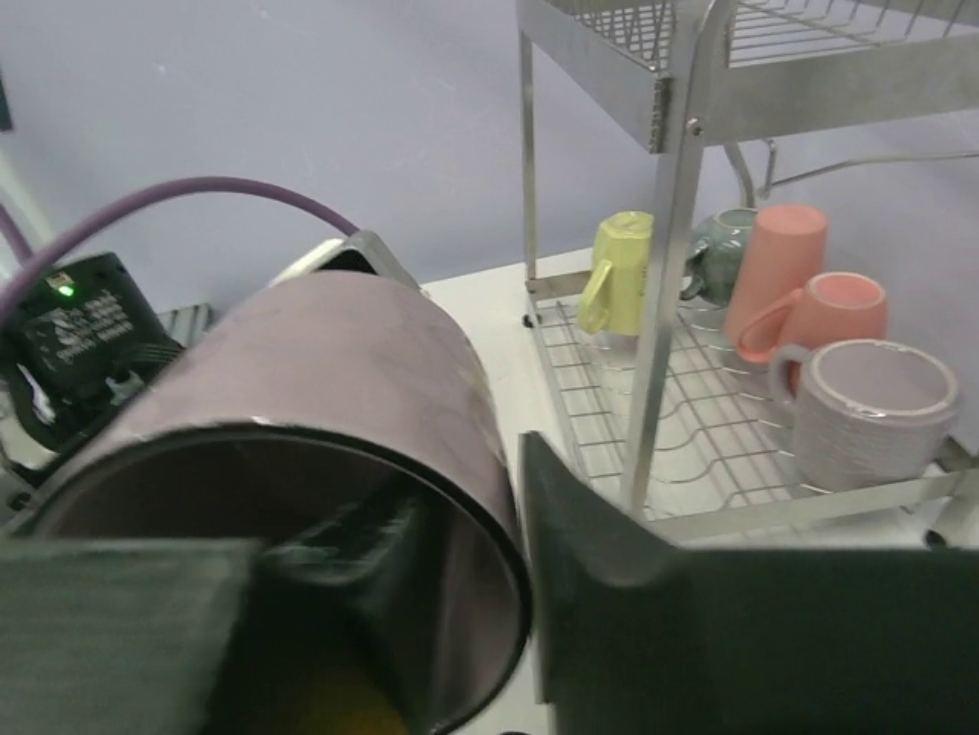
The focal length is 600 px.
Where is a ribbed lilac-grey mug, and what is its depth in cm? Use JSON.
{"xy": [875, 406], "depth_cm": 40.3}
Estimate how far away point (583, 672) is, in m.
0.061
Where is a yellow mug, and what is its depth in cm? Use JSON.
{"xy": [609, 305], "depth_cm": 61.8}
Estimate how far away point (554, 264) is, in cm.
86.2
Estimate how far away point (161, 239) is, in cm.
79.9
